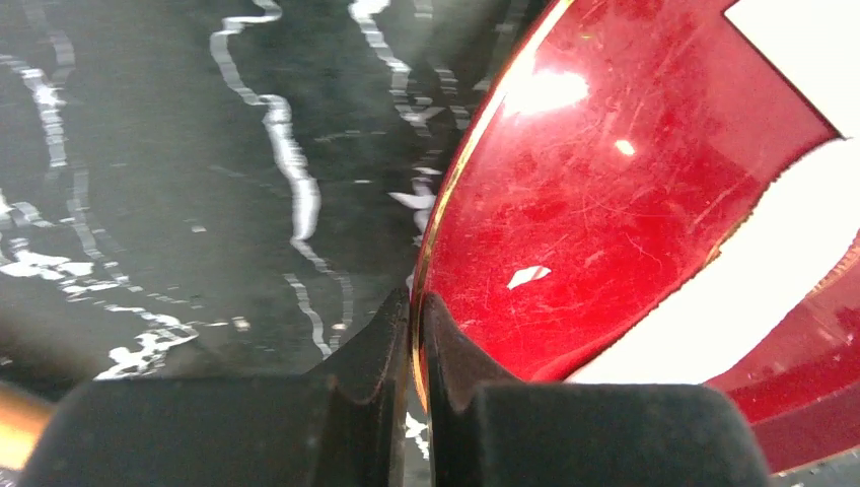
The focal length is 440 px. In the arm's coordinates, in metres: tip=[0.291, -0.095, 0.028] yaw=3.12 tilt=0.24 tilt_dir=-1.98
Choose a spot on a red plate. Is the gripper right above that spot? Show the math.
Red plate: at (643, 126)
Where the gripper would land: (412, 273)
Error right in the picture ≈ 0.069 m
Error up in the picture ≈ 0.056 m
Picture right, in the arm's axes = (cos(yaw), sin(yaw)) = (cos(3.12), sin(3.12)) = (-1.000, 0.022)
Picture up, in the arm's axes = (-sin(yaw), cos(yaw)) = (-0.022, -1.000)
Move = error right × picture right + error up × picture up = 0.069 × (-1.000, 0.022) + 0.056 × (-0.022, -1.000) = (-0.070, -0.054) m
Goal = tip + move = (0.291, -0.095) + (-0.070, -0.054) = (0.221, -0.149) m
Distance to move = √((-0.070)² + (-0.054)²) = 0.088 m
Lined up (within 0.02 m)? 0.088 ≥ 0.02, so no
